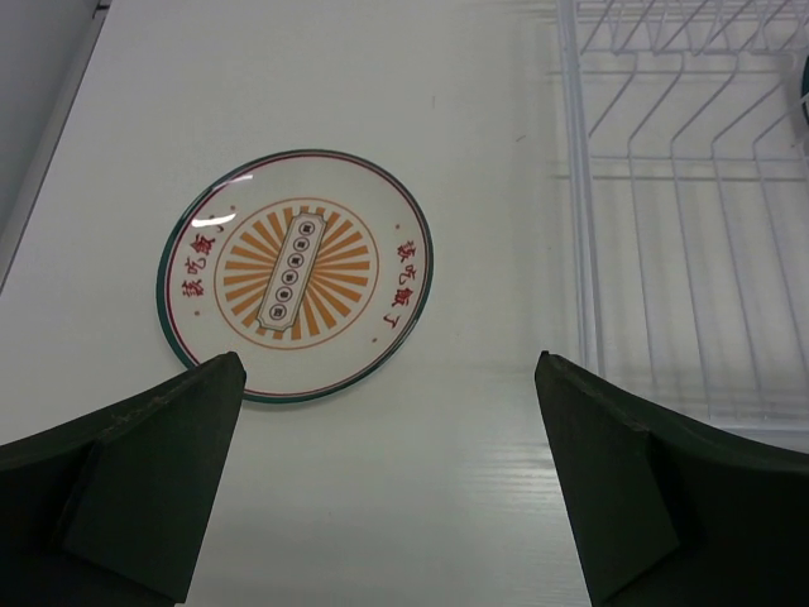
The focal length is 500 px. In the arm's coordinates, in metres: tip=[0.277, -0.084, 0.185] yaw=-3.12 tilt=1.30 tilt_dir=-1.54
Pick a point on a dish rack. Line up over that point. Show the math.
Dish rack: at (689, 132)
Spot straight below the gripper: (412, 453)
Error right in the picture ≈ 0.229 m
Error up in the picture ≈ 0.245 m
Picture right, in the arm's axes = (cos(yaw), sin(yaw)) = (cos(-3.12), sin(-3.12)) = (-1.000, -0.022)
Picture up, in the arm's axes = (-sin(yaw), cos(yaw)) = (0.022, -1.000)
Move = error right × picture right + error up × picture up = 0.229 × (-1.000, -0.022) + 0.245 × (0.022, -1.000) = (-0.224, -0.250) m
Target = tip + move = (0.277, -0.084) + (-0.224, -0.250) = (0.053, -0.334) m
Length of the move = √((-0.224)² + (-0.250)²) = 0.336 m
Lined up before moving (within 0.02 m)? 0.336 ≥ 0.02, so no
